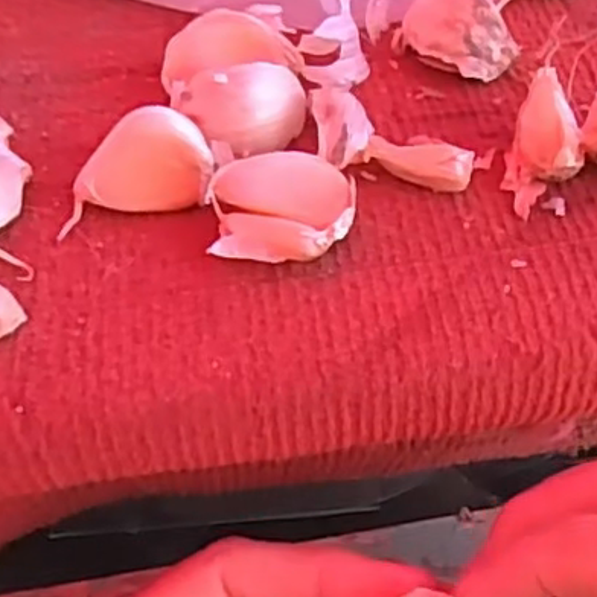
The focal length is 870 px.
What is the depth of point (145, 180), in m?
0.19
